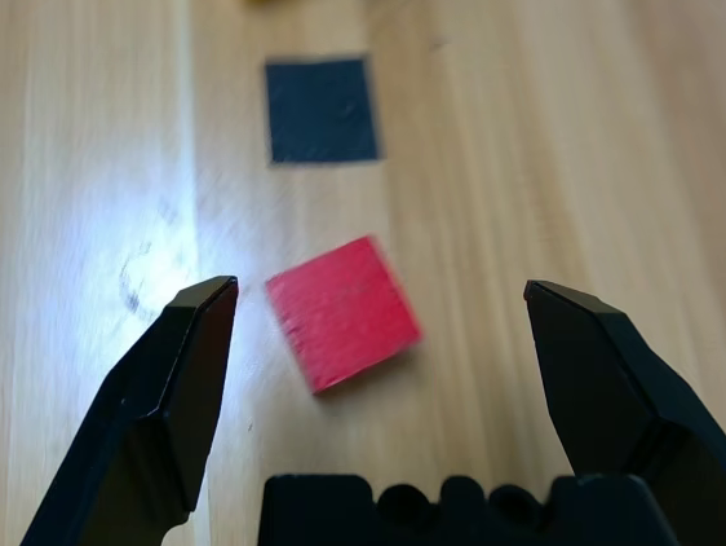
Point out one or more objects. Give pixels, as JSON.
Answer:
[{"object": "red block", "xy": [342, 312]}]

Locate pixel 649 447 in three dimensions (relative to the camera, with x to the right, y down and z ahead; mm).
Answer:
(46, 28, 84)

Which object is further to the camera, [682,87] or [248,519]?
[682,87]

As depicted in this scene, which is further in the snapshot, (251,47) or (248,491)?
(251,47)

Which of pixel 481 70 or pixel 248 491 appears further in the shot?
pixel 481 70

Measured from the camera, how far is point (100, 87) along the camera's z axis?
0.716 feet

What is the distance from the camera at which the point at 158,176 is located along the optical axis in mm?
211

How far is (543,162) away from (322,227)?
104 mm

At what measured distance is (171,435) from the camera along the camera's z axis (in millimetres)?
80

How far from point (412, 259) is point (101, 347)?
12.7 centimetres

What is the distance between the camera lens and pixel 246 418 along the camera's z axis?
0.186 meters

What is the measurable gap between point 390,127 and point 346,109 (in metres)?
0.022

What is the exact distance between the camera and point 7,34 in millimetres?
220

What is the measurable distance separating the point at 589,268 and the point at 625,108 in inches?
3.35

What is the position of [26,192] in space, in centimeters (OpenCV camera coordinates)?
(-13.9, -3.3, 20.1)

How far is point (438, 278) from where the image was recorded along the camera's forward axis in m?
0.210

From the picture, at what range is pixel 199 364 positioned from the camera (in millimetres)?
96

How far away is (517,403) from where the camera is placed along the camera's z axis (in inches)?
7.65
